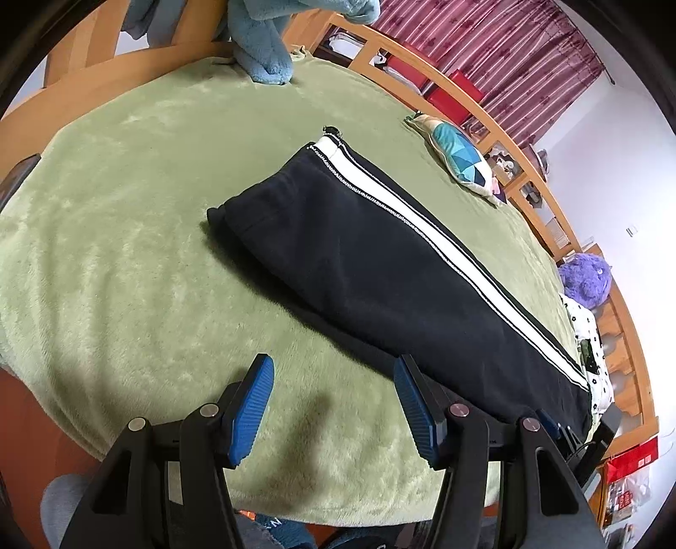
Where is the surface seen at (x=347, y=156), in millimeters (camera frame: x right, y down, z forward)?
(14, -151, 257)

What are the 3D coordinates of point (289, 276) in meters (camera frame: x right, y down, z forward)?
(-0.028, -0.011, 0.160)

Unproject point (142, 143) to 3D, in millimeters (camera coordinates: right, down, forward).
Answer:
(-180, -142, 164)

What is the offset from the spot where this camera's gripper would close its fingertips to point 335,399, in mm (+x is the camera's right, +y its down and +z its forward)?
(1, 31, 25)

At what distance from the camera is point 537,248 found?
1.033 m

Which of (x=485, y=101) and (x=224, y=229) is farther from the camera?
(x=485, y=101)

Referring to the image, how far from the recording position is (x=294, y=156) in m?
0.218

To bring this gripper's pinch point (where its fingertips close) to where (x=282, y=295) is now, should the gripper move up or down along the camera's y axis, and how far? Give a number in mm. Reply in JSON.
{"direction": "up", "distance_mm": 34}

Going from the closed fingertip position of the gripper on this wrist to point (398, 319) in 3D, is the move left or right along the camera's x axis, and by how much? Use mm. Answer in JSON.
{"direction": "right", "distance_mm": 50}

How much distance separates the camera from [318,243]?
0.179 meters

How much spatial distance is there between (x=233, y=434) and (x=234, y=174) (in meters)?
0.215

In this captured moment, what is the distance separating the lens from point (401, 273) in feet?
0.755

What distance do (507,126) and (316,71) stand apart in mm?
2213

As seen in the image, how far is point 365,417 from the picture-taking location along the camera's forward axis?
6.26 inches

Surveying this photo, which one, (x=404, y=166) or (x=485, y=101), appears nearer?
(x=404, y=166)

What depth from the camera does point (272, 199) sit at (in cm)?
16.8

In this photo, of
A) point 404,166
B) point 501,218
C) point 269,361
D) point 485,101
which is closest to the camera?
point 269,361

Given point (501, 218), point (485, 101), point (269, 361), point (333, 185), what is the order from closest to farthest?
point (269, 361), point (333, 185), point (501, 218), point (485, 101)

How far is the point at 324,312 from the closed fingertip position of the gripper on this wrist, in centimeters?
4.7

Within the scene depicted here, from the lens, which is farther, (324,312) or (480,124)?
(480,124)

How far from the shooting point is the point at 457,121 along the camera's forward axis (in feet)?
5.512

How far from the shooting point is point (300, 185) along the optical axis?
0.195 meters

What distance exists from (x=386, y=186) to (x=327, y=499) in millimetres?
298

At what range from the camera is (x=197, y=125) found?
0.705ft

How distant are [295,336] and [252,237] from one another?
0.220 ft

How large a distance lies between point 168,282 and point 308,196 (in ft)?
0.400

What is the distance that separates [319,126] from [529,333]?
50.5 cm
